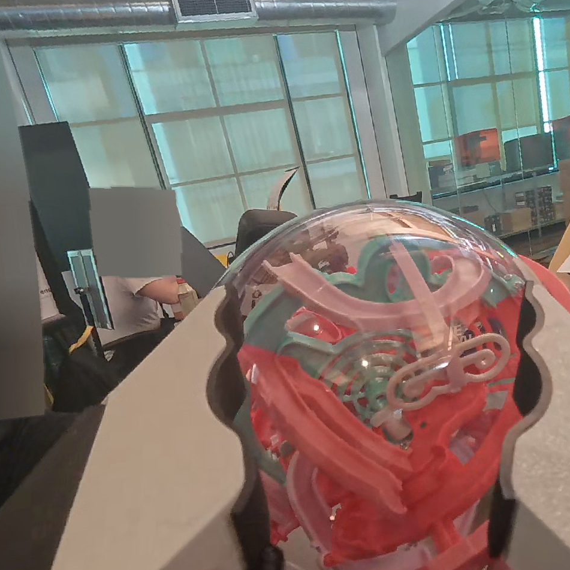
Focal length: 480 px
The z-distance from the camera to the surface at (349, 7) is 4.974 m.
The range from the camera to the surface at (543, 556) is 0.058 m.
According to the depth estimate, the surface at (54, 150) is 3.797 m from the camera.
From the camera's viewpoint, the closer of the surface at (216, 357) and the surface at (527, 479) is the surface at (527, 479).
